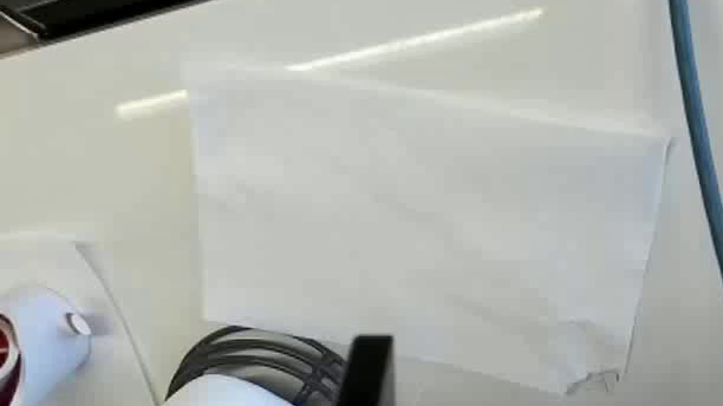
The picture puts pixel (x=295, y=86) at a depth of 0.517 m.
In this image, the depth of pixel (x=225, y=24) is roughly 0.520 m.
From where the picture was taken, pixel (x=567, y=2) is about 0.448 m away.
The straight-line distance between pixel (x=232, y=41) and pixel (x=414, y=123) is 0.116 m.
